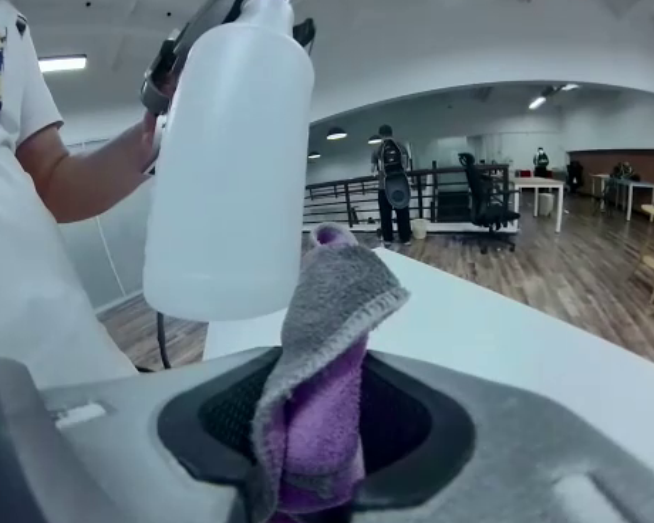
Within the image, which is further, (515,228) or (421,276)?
(515,228)

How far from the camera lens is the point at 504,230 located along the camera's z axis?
2.538 metres

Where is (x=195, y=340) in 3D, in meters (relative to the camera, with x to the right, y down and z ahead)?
(-1.085, 0.675, 1.586)

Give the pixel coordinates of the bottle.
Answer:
(231, 159)

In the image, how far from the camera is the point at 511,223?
8.492 ft

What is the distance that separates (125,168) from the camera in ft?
0.554

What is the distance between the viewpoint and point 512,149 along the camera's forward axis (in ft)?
11.450

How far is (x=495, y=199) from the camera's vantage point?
2417mm

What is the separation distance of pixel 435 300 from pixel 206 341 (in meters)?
0.492

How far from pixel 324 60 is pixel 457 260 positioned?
3.539 m

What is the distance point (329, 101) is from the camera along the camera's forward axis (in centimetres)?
295.6

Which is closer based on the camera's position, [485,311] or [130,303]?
[485,311]

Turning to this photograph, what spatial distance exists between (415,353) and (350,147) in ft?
17.423

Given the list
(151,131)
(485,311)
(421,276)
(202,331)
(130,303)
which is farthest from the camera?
(130,303)

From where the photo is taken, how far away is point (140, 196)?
2554 mm

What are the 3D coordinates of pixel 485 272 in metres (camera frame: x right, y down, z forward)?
(1.569, 0.130, 1.873)

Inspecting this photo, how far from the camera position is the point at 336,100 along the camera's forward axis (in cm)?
289.6

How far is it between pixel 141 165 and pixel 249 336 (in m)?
0.354
